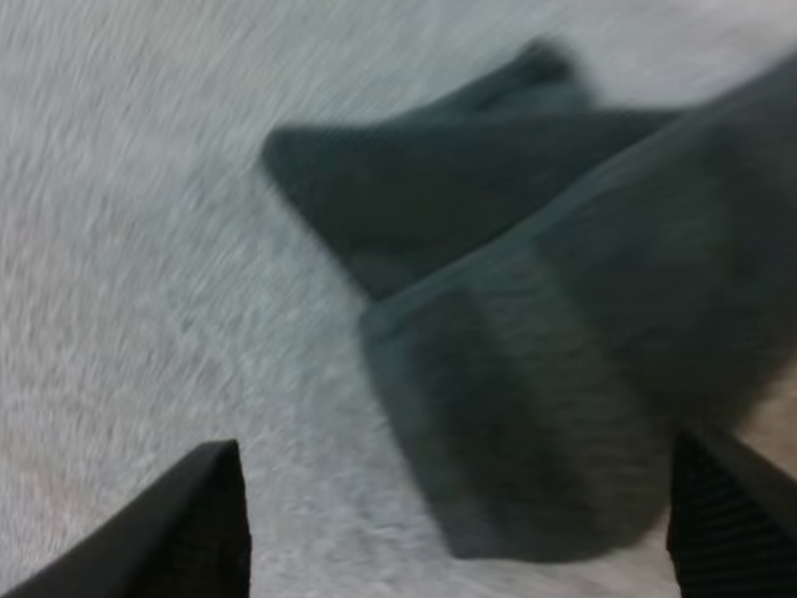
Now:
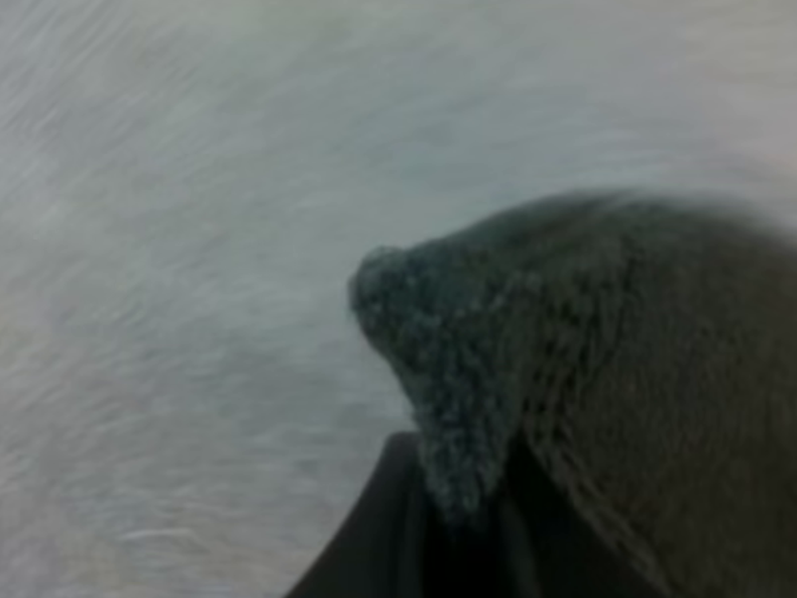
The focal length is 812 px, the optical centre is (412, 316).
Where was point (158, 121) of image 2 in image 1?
out of view
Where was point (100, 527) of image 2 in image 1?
out of view
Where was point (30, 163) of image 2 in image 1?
out of view
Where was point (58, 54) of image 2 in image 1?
out of view
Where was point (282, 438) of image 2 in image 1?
[161, 296]
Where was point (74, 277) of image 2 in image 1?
out of view
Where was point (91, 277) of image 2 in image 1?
out of view
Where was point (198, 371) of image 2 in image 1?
[73, 230]
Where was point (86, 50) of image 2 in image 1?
out of view
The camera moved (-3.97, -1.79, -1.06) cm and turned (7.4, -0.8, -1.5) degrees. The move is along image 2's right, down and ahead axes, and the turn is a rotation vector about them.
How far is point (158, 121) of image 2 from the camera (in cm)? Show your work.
In image 1: out of view, so can't triangulate
Depth by eye ≈ 36.8 cm
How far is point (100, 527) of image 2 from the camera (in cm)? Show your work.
In image 1: out of view, so can't triangulate
Depth by eye ≈ 32.1 cm
